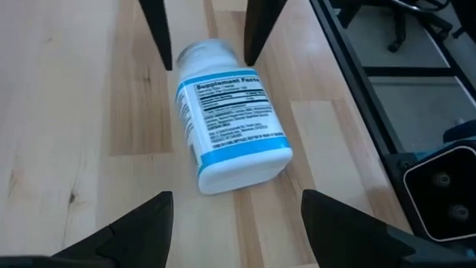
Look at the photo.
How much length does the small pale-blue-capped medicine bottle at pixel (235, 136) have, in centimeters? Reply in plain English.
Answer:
The longest measurement of the small pale-blue-capped medicine bottle at pixel (235, 136) is around 8.7 centimeters.
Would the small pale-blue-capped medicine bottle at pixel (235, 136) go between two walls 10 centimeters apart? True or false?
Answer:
True.
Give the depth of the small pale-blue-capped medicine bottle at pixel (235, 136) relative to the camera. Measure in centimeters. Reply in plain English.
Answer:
The camera sees the small pale-blue-capped medicine bottle at pixel (235, 136) at a depth of 13.5 centimeters.
